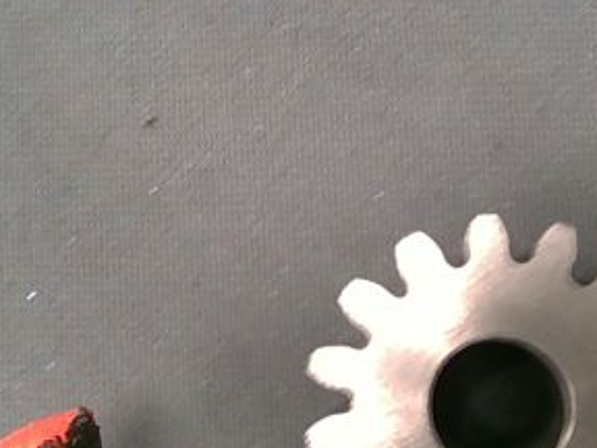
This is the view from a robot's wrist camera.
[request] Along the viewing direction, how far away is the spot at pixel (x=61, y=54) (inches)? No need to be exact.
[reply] Close to 5 inches.
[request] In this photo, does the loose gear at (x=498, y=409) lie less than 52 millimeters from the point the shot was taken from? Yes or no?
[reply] no
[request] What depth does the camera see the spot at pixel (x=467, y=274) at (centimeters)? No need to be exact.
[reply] Maybe 10 centimeters.
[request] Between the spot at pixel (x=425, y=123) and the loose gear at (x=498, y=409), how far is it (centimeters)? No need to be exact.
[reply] 4 centimeters or so.
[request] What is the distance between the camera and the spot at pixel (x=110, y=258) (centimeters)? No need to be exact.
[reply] 12 centimeters.
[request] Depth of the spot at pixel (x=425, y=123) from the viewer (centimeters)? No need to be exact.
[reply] I'd estimate 11 centimeters.
